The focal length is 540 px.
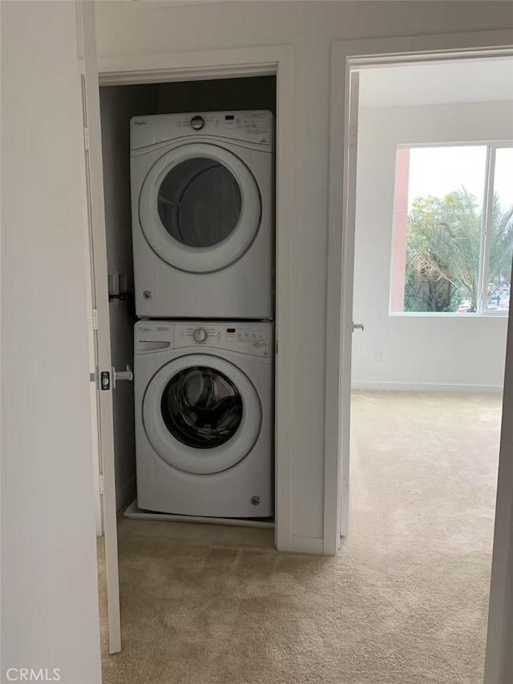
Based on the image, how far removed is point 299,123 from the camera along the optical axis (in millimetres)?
2121

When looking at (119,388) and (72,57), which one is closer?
(72,57)

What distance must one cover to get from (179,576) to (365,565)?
782 millimetres

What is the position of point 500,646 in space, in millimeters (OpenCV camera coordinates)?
(543, 677, 1210)

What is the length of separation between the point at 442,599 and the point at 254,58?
86.2 inches

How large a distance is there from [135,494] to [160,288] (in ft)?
3.86

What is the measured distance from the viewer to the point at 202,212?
2.64 m

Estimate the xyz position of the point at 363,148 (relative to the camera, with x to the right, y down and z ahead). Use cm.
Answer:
(99, -180, 506)

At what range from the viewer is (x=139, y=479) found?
2.70 meters

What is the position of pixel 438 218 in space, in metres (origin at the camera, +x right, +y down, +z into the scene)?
(1.74, -1.18, 5.20)

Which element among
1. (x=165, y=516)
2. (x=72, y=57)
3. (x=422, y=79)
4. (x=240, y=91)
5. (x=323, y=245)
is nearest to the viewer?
(x=72, y=57)

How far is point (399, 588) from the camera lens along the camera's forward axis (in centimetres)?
214

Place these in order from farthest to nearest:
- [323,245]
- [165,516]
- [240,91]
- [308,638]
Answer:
[240,91], [165,516], [323,245], [308,638]

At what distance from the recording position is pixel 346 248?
233 cm

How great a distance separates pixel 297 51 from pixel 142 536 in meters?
2.18

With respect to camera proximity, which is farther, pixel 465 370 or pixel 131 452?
pixel 465 370

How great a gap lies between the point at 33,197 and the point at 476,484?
2.95 m

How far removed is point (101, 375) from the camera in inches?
62.2

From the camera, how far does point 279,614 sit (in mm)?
1966

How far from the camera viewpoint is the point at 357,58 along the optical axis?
2059 mm

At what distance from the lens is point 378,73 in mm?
3953

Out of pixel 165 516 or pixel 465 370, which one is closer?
pixel 165 516

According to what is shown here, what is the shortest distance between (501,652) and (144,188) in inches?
86.1
